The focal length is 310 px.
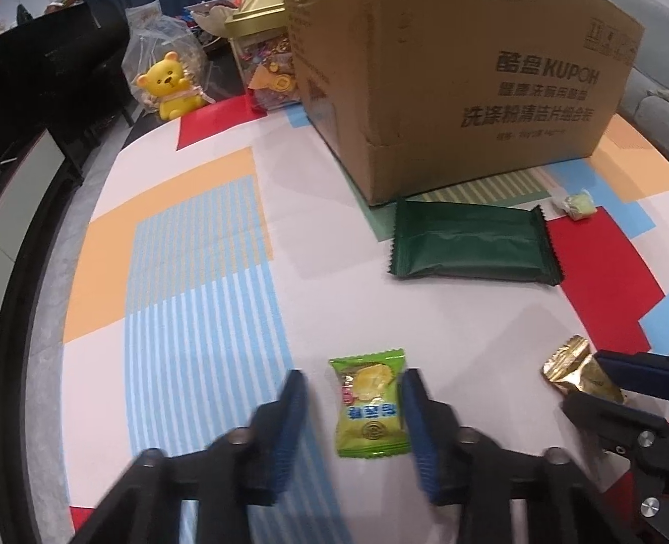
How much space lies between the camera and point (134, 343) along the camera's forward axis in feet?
0.49

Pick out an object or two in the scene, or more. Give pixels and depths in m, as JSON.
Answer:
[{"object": "table", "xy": [195, 258], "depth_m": 0.177}, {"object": "green snack", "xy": [370, 406], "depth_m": 0.107}]

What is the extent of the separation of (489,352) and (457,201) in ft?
0.32

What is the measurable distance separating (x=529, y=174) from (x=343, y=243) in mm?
152

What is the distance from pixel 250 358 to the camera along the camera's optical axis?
5.44 inches

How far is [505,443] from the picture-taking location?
10.1 cm

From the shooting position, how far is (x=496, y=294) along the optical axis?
0.14m

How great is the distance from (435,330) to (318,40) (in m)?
0.17

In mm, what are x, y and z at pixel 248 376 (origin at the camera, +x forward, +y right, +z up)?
(133, -40, -47)

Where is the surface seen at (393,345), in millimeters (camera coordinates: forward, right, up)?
(133, 26, -33)

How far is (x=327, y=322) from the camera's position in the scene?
144mm

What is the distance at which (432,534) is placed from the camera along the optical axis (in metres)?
0.09

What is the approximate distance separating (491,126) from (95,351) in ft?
0.90

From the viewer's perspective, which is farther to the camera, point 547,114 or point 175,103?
point 175,103

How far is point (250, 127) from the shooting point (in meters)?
0.26

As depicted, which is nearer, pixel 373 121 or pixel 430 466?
pixel 430 466

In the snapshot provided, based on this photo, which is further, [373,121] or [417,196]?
[417,196]

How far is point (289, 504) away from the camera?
0.326ft
